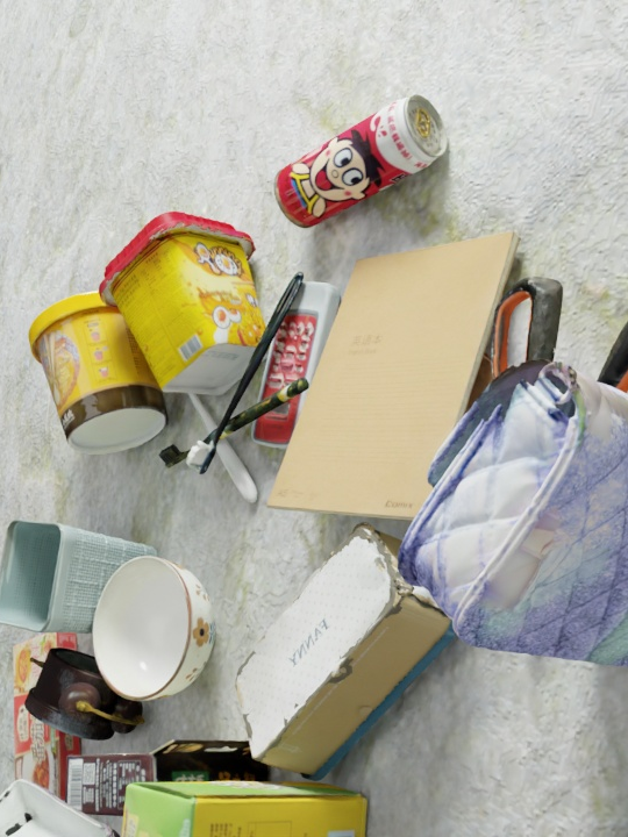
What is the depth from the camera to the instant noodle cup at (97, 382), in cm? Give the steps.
Edges: (67, 297), (128, 450)
Real size parallel to the image plane ≈ 15.0 cm
Size in pixels = √((128 − 67)² + (450 − 297)²) = 165 px
Focal length ≈ 1070 px
Distance from the camera = focal length × real size / size in pixels = 1070 × 15.0 / 165 = 97.3 cm
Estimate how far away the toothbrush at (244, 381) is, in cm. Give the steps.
Edges: (303, 275), (191, 466)
Real size parallel to the image plane ≈ 17.7 cm
Size in pixels = √((303 − 191)² + (466 − 275)²) = 221 px
Distance from the camera = focal length × real size / size in pixels = 1070 × 17.7 / 221 = 85.7 cm
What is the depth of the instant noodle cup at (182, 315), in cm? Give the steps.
Edges: (183, 213), (183, 393)
Real size parallel to the image plane ≈ 15.2 cm
Size in pixels = 393 − 213 = 180 px
Distance from the camera = focal length × real size / size in pixels = 1070 × 15.2 / 180 = 90.4 cm
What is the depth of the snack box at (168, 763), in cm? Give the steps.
Edges: (65, 797), (268, 766)
Real size parallel to the image plane ≈ 15.1 cm
Size in pixels = √((268 − 65)² + (797 − 766)²) = 205 px
Distance from the camera = focal length × real size / size in pixels = 1070 × 15.1 / 205 = 78.8 cm
